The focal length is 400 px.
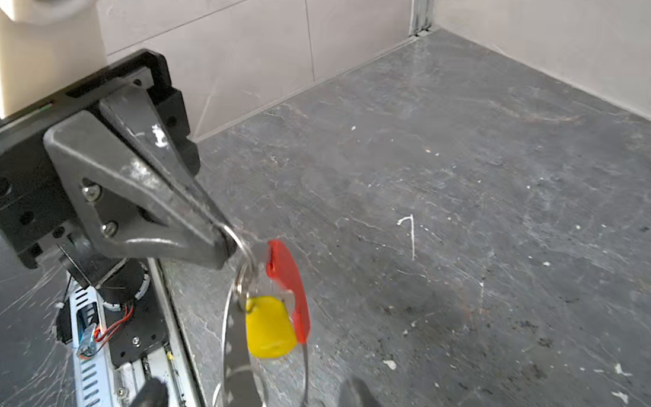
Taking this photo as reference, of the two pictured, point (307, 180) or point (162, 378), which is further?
point (307, 180)

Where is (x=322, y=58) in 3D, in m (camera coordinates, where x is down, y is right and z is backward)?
(-0.303, -0.013, -0.875)

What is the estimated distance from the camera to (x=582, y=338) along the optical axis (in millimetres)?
467

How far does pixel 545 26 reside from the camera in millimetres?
743

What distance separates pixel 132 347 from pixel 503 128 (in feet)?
2.01

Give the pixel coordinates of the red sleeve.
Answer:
(289,283)

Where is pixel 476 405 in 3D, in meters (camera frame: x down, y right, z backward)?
(0.177, 0.138, -0.430)

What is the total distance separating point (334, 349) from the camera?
46.7 cm

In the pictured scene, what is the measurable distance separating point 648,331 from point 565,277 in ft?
0.25

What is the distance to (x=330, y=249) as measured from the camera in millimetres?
553

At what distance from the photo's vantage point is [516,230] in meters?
0.55

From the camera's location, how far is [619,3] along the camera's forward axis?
641mm

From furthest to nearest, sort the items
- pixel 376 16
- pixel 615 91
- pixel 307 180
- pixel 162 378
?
1. pixel 376 16
2. pixel 615 91
3. pixel 307 180
4. pixel 162 378

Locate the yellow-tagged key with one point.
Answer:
(269,327)

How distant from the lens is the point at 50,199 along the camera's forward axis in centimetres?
15.7

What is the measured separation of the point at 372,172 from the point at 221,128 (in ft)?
1.18

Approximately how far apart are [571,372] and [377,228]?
0.24 meters

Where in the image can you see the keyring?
(232, 366)

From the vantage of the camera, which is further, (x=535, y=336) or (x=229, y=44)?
(x=229, y=44)

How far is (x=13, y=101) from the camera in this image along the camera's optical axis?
5.46 inches
